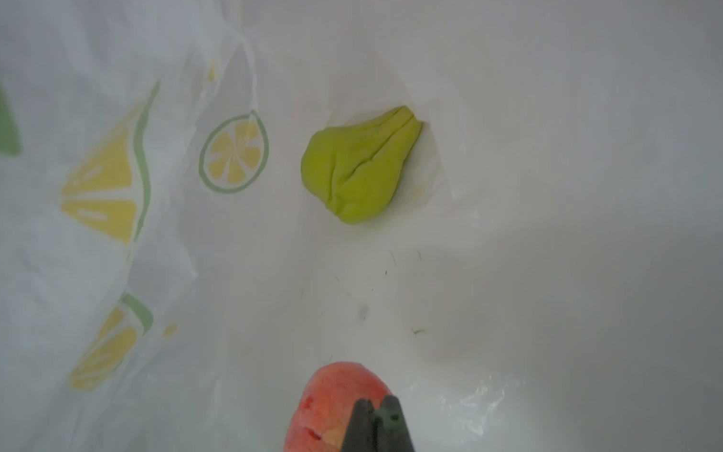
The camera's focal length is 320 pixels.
Q: Quick one: depth of the yellow-green fruit seen at <359, 166>?
A: About 17.8 cm from the camera.
Q: Is it pixel <684, 409> or pixel <620, 164> that's farther from the camera?
A: Looks like pixel <620, 164>.
Q: At what distance from the camera does pixel <562, 69> appear?
A: About 15.1 cm.
Q: Depth of the orange-red fruit seen at <325, 429> from the viewer?
A: Roughly 9.8 cm.
Q: Let me know the depth of pixel <556, 116>.
A: The camera is 14.9 cm from pixel <556, 116>.
Q: What is the distance between the camera and pixel <697, 61>?
A: Roughly 11.9 cm from the viewpoint.
